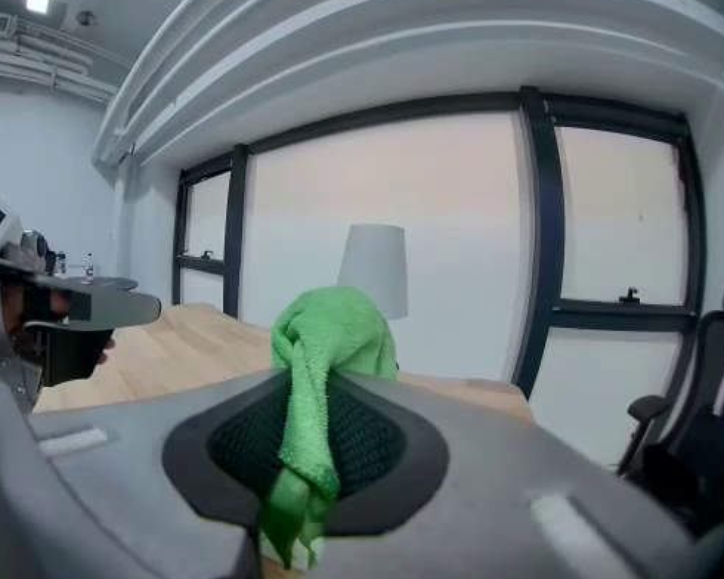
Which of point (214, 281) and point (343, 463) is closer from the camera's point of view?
point (343, 463)

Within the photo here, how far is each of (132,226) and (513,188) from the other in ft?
10.336

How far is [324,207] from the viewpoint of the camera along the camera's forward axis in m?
1.079

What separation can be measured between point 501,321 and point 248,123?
1.541 metres

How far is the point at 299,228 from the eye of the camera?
114.8 cm

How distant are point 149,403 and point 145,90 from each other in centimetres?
191.9

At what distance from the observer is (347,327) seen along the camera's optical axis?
0.362 ft

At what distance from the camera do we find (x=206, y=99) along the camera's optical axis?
0.830 meters

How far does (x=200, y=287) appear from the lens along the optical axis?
1.555m

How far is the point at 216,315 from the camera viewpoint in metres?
0.849

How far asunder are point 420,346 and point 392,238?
712 mm

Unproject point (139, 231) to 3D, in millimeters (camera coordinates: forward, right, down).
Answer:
(1474, -2158, -522)

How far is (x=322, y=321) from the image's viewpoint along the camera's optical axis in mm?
105

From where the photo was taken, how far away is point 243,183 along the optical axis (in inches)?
48.43

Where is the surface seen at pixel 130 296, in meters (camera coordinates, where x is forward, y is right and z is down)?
(0.107, -0.160, 0.011)

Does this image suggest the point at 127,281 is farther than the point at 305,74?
Yes

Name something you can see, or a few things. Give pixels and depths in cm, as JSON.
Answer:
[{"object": "cloth", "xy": [321, 389], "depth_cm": 9.8}]
